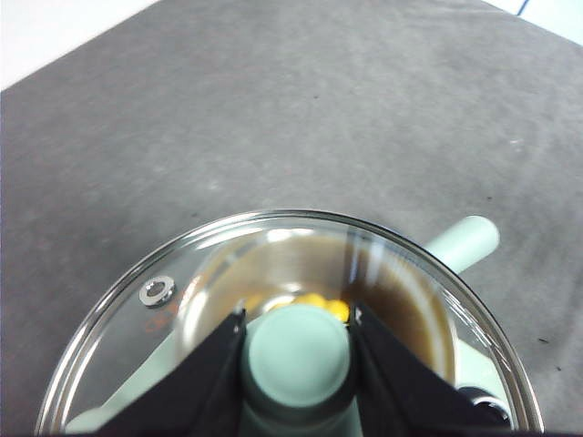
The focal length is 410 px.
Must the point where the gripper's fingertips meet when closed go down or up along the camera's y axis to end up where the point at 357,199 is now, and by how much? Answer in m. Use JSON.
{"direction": "up", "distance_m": 0.050}

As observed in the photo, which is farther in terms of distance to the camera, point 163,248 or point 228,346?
point 163,248

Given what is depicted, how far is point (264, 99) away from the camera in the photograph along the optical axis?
517mm

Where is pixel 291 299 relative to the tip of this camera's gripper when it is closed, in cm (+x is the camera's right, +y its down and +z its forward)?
(-0.4, 0.4, 4.8)

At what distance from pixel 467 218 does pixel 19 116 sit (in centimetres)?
48.5

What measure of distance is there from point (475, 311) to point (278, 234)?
83mm

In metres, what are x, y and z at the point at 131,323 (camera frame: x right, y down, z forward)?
(-0.060, 0.038, 0.150)

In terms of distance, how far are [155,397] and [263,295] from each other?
0.308 feet

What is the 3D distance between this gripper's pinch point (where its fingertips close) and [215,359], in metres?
0.039

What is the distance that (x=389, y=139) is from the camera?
1.644 ft

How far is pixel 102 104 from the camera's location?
0.488 m

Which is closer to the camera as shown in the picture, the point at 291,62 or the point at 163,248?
the point at 163,248

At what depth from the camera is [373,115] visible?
521mm

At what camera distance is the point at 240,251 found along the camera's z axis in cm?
17.0

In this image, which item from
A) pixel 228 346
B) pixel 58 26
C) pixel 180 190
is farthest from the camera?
pixel 58 26

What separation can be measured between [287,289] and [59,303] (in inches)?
11.11

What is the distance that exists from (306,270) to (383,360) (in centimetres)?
9.1

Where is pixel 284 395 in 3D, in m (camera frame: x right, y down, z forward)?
(-0.003, 0.039, 0.090)

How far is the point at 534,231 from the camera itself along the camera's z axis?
17.69 inches

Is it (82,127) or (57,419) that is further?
(82,127)

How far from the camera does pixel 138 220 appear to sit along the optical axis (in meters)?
0.412

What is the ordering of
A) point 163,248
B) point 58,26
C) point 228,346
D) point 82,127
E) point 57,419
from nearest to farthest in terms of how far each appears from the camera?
point 228,346 → point 57,419 → point 163,248 → point 82,127 → point 58,26

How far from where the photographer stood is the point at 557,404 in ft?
1.170

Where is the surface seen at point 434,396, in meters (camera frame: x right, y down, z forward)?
(0.024, 0.032, 0.074)

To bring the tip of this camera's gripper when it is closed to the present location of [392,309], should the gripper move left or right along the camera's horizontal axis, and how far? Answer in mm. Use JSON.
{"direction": "right", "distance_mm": 37}

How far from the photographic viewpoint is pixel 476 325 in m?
0.157

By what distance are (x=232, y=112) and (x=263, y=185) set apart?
0.114 metres
